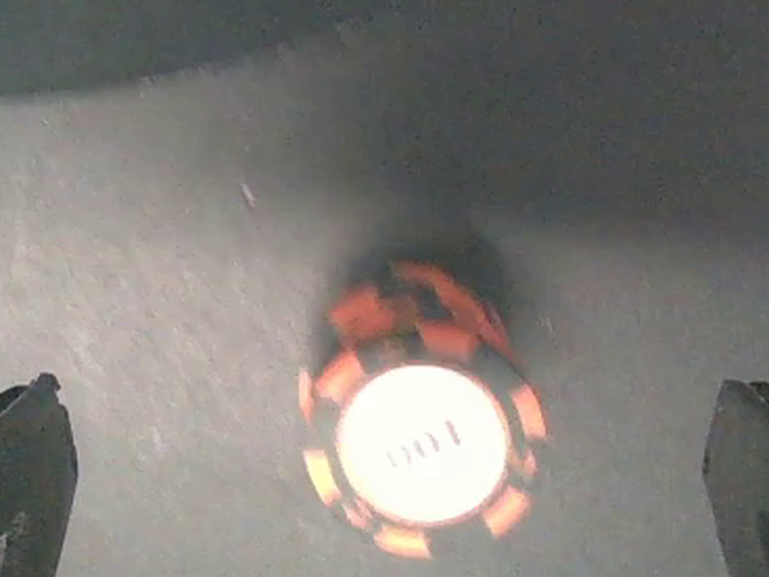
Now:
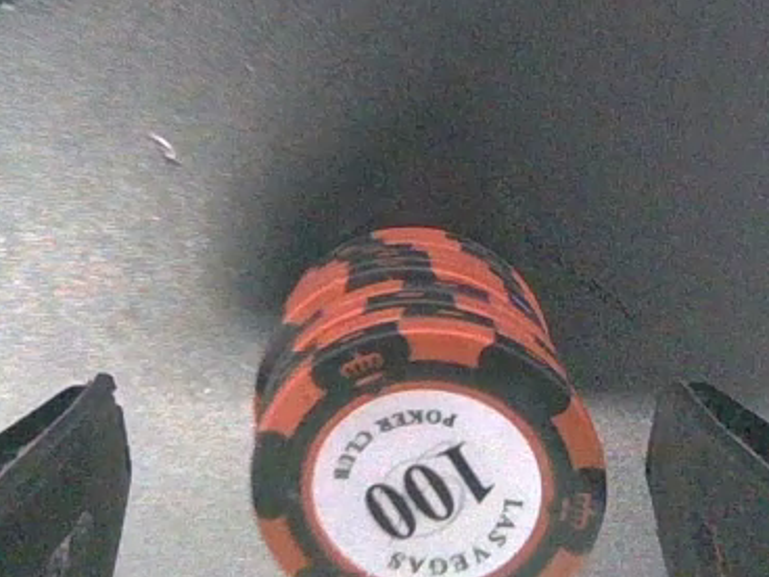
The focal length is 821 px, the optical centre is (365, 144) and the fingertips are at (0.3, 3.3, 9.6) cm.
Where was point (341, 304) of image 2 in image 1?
[373, 312]
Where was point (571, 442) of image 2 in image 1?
[524, 416]
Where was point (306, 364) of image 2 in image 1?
[351, 351]
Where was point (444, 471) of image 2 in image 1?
[438, 434]
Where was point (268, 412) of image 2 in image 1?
[321, 385]
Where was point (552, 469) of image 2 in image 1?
[511, 434]
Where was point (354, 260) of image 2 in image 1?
[383, 282]
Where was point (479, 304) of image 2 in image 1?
[468, 316]
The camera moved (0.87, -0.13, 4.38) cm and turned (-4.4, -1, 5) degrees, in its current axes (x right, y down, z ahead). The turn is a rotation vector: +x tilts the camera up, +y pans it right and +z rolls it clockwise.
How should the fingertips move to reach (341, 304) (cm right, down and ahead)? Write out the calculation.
In image 1: (373, 312)
Lens distortion: small
Without the rotation = (373, 312) rotated by (4.4, 1, -5) degrees = (399, 245)
Parallax in y = 245 - 304 = -59 px
Pixels from centre = 245 - 144 = 101 px
Depth = (focal length × move down - pixels from centre × move ahead) / parallax = (821 × (-0.13) - 101 × 4.38) / (-59) = (-106.73 - 442.38) / (-59) = -549.11 / (-59) = 9.3 cm
Right of the camera = (x - centre x) × depth / focal length = (341 - 365) × 9.3 / 821 = -0.3 cm
Down from the camera = (y - centre y) × depth / focal length = (304 - 144) × 9.3 / 821 = 1.8 cm
From the fingertips = (right, down, depth) - fingertips = (-0.3, 1.8, 9.3) - (0.3, 3.3, 9.6) = (-0.6, -1.5, -0.3) cm
Would the fingertips close on that exact spot? maybe
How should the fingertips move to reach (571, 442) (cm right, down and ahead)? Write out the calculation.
In image 1: (524, 416)
Lens distortion: small
Without the rotation = (524, 416) rotated by (4.4, 1, -5) degrees = (555, 333)
Parallax in y = 333 - 442 = -109 px
Pixels from centre = 333 - 144 = 189 px
Depth = (focal length × move down - pixels from centre × move ahead) / parallax = (821 × (-0.13) - 189 × 4.38) / (-109) = (-106.73 - 827.82) / (-109) = -934.55 / (-109) = 8.6 cm
Right of the camera = (x - centre x) × depth / focal length = (571 - 365) × 8.6 / 821 = 2.2 cm
Down from the camera = (y - centre y) × depth / focal length = (442 - 144) × 8.6 / 821 = 3.1 cm
From the fingertips = (right, down, depth) - fingertips = (2.2, 3.1, 8.6) - (0.3, 3.3, 9.6) = (1.9, -0.2, -1.0) cm
Would the fingertips close on that exact spot? yes
